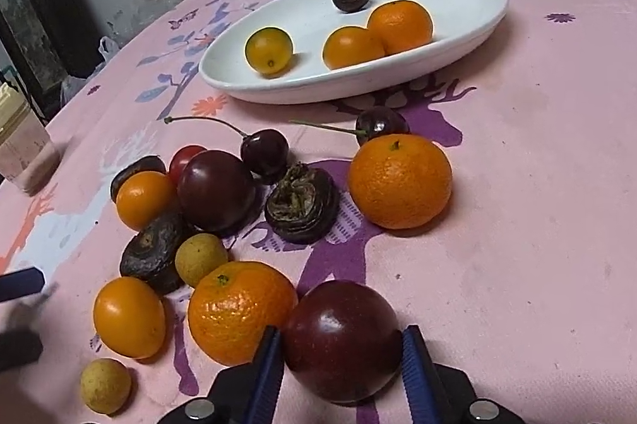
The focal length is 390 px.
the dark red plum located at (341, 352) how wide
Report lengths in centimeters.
about 3.7 centimeters
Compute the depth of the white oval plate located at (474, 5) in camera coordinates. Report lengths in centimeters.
about 26.5 centimeters
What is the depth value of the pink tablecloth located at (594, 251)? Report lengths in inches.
about 5.0 inches
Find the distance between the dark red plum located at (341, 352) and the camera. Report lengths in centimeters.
about 11.0 centimeters
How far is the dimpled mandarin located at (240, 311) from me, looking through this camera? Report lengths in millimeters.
about 128 millimeters
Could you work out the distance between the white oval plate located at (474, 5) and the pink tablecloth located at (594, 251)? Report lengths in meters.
about 0.240 meters
